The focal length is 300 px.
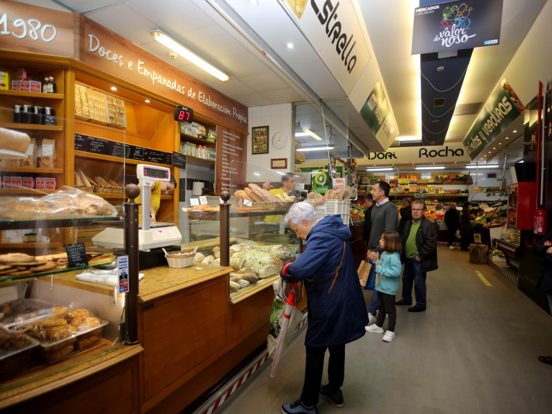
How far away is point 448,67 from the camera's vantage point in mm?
5363

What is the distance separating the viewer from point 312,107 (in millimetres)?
6131

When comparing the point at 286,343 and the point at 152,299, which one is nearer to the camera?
the point at 152,299

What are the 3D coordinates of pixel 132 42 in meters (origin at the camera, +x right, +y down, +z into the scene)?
(-1.84, -2.11, 3.96)

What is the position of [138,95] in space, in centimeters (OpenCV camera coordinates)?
(-186, -152, 420)

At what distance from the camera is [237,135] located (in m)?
6.14

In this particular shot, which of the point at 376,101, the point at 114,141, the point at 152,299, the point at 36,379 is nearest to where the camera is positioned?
the point at 36,379

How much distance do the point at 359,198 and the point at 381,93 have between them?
8.78 meters

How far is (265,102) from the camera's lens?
19.9 feet

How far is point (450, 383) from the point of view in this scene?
9.02 feet

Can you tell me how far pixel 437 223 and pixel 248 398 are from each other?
1253 centimetres

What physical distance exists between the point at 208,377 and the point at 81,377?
1232mm

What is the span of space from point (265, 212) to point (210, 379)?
1.74 metres

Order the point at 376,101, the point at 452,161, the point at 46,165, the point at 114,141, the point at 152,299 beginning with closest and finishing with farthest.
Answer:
1. the point at 152,299
2. the point at 46,165
3. the point at 114,141
4. the point at 376,101
5. the point at 452,161

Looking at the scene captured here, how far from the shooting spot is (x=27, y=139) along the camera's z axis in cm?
134

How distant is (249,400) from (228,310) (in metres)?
0.76

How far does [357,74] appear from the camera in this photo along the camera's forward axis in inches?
209

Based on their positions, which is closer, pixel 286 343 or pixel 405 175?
pixel 286 343

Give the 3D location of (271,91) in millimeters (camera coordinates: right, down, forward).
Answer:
(-72, -2091, 5484)

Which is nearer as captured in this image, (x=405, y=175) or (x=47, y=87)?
(x=47, y=87)

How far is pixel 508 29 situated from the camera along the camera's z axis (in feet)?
15.1

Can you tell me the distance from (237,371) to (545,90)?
5.62 m

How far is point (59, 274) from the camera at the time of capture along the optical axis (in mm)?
1918
